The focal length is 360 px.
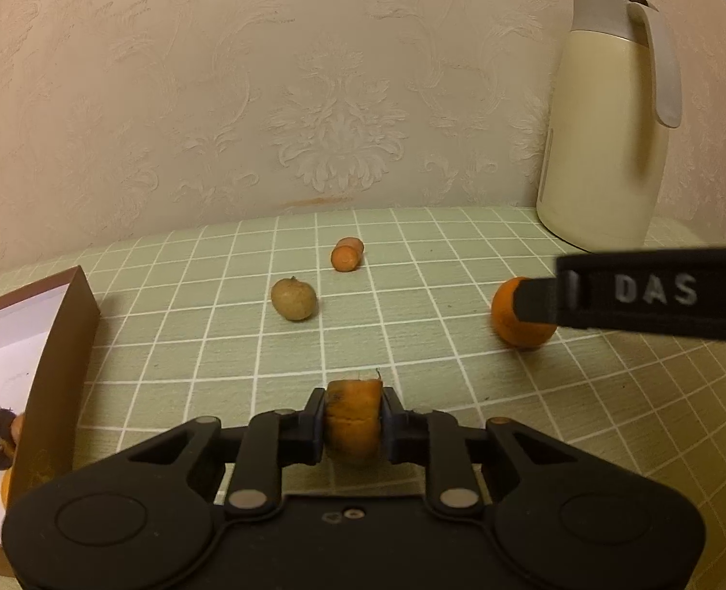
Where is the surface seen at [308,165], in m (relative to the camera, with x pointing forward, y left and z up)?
(0.349, 0.055, 0.134)

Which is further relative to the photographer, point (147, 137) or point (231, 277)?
point (147, 137)

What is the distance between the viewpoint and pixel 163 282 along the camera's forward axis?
0.261 m

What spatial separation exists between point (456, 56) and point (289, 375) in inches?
13.18

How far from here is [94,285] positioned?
261mm

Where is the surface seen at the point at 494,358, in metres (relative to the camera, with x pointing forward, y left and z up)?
(0.194, -0.075, -0.036)

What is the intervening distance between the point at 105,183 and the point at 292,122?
0.223 metres

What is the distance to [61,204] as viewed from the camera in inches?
12.13

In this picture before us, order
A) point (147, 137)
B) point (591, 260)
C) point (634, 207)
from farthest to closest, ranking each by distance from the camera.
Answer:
point (147, 137), point (634, 207), point (591, 260)

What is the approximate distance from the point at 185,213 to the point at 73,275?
0.181 meters

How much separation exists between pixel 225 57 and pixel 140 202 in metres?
0.182

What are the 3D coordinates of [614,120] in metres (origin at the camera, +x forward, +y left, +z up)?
(0.222, -0.213, 0.150)

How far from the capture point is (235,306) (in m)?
0.235

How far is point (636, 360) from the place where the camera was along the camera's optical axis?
0.607 feet

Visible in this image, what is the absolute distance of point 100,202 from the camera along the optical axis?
323 millimetres

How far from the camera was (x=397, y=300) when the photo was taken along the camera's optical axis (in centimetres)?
23.9

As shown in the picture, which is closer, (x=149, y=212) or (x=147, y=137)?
(x=147, y=137)

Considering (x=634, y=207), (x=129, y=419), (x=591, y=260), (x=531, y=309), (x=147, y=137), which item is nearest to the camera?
(x=591, y=260)

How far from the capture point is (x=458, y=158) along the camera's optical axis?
1.194 feet

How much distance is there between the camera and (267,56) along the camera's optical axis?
278 millimetres

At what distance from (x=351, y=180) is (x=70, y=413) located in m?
0.326

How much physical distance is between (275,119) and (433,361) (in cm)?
27.3

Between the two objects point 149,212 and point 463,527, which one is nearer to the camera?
point 463,527
